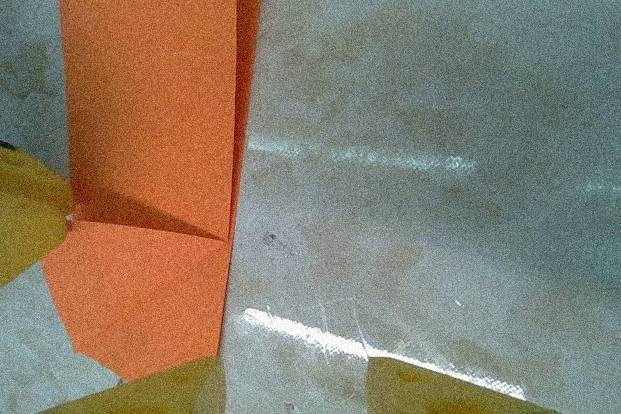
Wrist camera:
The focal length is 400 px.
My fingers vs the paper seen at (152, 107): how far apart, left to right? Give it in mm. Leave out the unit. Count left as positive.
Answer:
60
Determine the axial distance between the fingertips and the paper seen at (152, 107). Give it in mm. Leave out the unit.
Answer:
106
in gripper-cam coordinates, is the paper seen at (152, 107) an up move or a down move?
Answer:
up
